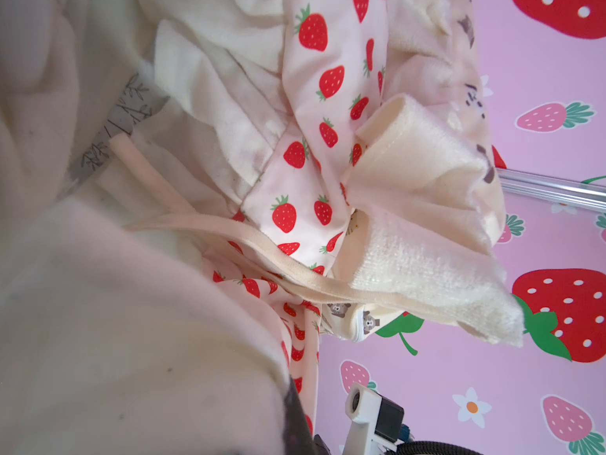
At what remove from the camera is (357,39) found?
127mm

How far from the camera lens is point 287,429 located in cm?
6.5

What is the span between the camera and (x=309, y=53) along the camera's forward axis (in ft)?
0.371

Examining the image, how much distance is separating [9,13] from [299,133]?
10.1 centimetres

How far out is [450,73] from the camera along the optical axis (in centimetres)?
19.9

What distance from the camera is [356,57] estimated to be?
130 mm

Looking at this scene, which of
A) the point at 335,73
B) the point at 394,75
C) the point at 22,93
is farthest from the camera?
the point at 394,75

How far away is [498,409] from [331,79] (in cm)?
65.4

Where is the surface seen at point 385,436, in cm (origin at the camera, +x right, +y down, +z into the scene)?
(7.8, 18.8, 25.6)

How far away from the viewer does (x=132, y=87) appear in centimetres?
13.6

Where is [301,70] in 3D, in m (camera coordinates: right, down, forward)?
(-0.002, -0.062, 0.114)

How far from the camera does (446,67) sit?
19.8cm

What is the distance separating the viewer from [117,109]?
13.3 cm

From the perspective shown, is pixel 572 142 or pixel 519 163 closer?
pixel 572 142

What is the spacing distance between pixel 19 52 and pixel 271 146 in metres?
0.087

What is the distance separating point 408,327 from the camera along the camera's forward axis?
23.83 inches

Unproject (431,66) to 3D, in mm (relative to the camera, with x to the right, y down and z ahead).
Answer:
(87, -103, 192)

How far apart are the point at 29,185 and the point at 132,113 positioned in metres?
0.073

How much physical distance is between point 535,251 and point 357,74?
2.195 ft

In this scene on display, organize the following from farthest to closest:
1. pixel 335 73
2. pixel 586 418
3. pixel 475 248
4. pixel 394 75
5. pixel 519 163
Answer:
pixel 519 163, pixel 586 418, pixel 394 75, pixel 475 248, pixel 335 73

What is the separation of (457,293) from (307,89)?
111 millimetres

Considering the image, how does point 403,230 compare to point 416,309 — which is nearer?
point 403,230

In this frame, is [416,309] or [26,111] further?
[416,309]
